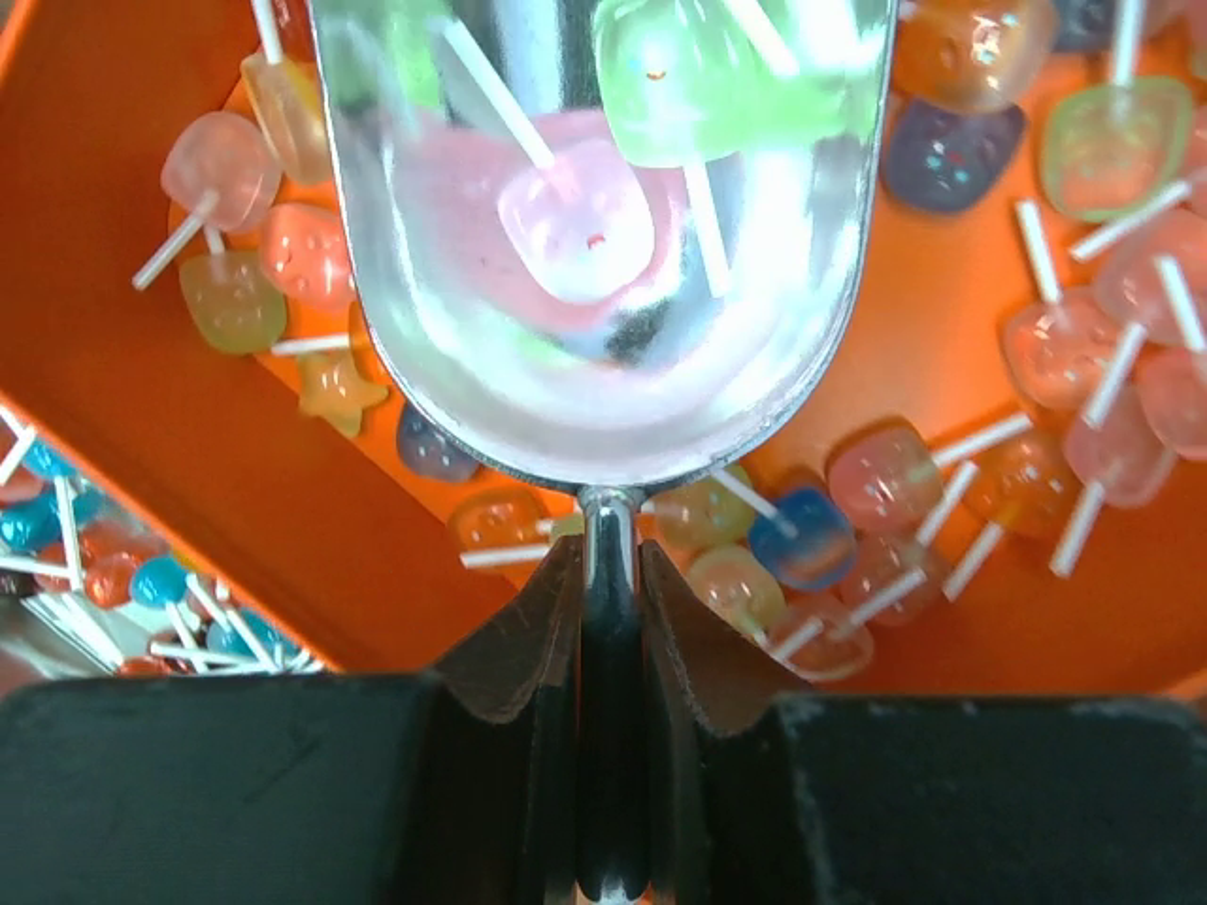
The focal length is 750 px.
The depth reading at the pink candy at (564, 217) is 4 inches.
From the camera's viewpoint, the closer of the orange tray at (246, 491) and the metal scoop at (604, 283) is the metal scoop.
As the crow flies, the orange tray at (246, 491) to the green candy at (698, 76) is 4 inches.
